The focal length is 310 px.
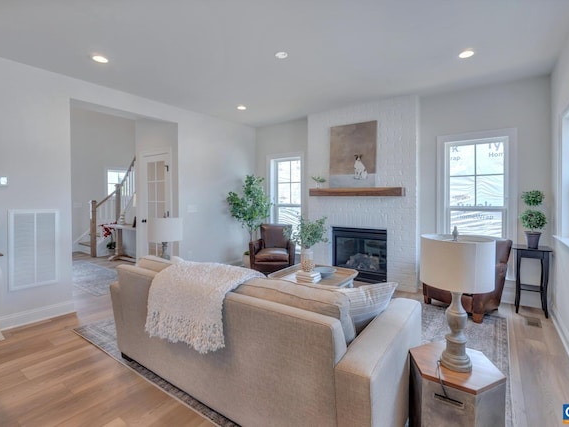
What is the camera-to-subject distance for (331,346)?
125 centimetres

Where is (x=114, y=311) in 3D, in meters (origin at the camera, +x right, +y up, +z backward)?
(-1.33, -0.77, -2.43)

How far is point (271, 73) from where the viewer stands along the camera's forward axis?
3.52 metres

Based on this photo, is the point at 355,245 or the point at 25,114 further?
the point at 355,245

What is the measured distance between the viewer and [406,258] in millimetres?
4292

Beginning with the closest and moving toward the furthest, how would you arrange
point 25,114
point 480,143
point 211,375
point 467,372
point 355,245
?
point 467,372, point 211,375, point 25,114, point 480,143, point 355,245

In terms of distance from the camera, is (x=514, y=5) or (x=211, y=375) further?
(x=514, y=5)

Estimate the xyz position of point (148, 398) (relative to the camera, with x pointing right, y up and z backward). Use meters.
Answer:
(-0.88, -1.20, -2.01)

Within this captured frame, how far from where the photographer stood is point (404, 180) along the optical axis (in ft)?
14.1

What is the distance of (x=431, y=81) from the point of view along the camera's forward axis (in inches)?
146

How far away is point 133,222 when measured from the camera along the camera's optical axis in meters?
6.41

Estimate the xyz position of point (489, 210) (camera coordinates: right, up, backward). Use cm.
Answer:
(264, 4, -389)

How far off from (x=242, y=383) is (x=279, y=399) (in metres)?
0.25

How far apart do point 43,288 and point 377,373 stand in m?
3.72

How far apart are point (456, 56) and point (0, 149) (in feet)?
15.3

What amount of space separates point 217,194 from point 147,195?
1.22 metres

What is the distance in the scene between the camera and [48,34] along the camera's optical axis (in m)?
2.71

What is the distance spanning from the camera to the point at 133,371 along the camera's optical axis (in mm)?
2313

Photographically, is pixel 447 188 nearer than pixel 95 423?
No

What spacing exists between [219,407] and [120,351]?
1187 mm

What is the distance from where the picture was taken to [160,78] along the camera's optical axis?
12.1 feet

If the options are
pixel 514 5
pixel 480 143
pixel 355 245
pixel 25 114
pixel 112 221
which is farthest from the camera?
pixel 112 221

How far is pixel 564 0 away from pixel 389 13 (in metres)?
1.24
